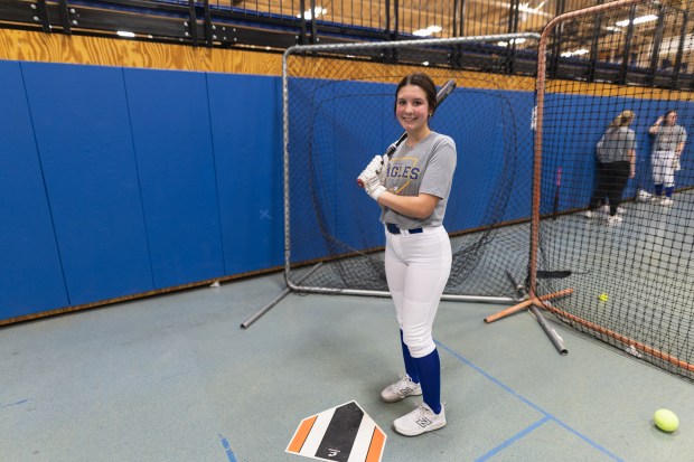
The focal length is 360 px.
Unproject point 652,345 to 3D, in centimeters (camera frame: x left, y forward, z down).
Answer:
(-203, 237, 76)

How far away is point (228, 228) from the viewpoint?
11.2ft

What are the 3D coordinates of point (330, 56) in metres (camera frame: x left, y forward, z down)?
(0.17, 3.74, -1.84)

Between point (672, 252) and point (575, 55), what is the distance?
13.4ft

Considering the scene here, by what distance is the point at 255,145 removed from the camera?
3.39 m

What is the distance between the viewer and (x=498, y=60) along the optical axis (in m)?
4.29

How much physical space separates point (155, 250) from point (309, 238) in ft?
4.77

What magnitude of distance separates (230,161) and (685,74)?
8.82 m

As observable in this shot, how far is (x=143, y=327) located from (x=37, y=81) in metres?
1.94

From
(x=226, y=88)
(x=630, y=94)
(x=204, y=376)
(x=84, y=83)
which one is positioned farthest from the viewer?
(x=630, y=94)

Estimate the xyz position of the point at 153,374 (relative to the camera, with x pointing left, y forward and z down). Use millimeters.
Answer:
(1194, 2197, 886)

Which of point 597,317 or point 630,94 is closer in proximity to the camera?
point 597,317

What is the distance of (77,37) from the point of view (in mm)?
2688

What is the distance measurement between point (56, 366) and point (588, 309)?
12.8 feet

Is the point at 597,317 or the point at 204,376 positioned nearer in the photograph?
the point at 204,376

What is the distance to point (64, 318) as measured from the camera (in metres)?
2.89

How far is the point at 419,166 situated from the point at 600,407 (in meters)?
1.62

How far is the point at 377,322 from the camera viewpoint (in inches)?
110

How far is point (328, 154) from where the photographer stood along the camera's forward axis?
12.1 feet

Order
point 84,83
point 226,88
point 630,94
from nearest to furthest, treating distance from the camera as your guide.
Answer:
point 84,83 < point 226,88 < point 630,94

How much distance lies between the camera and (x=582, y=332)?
2.59 meters

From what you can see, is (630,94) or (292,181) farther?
(630,94)

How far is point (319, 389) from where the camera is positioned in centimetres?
205
